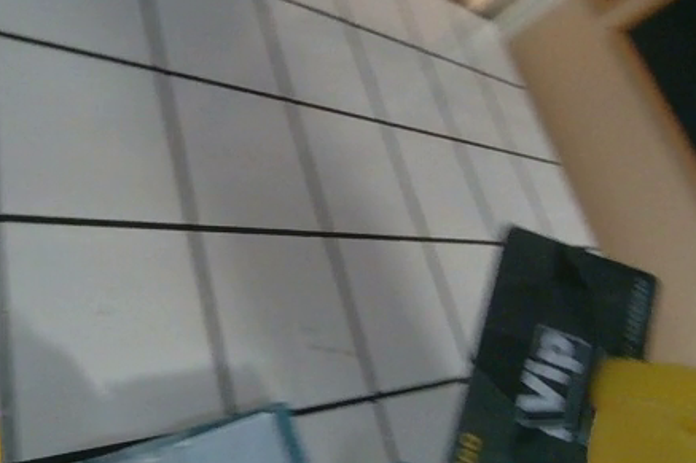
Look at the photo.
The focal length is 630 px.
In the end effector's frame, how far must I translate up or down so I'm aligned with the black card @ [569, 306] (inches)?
It's 1.7 inches down in the gripper's frame.
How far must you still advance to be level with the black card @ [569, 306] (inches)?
The black card @ [569, 306]: 3.6 inches.
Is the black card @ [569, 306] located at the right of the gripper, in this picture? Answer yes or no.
yes
